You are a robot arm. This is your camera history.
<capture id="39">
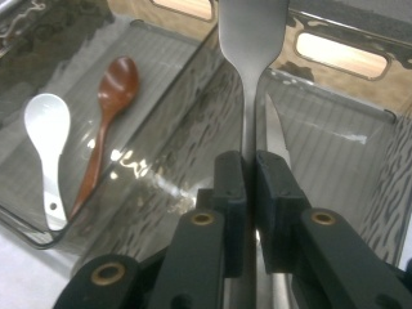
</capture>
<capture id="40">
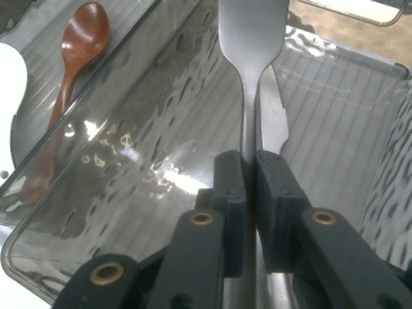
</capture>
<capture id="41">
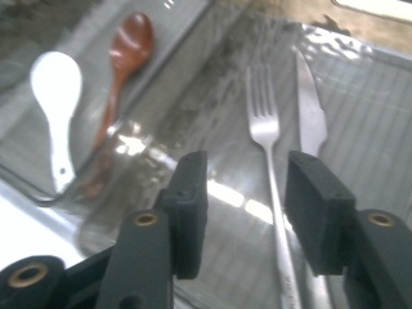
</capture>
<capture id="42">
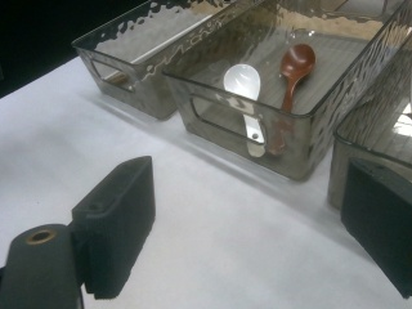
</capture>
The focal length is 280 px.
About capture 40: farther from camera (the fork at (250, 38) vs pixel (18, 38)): pixel (18, 38)
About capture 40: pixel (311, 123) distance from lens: 218 mm
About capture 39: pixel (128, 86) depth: 289 mm
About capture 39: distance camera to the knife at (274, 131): 263 mm
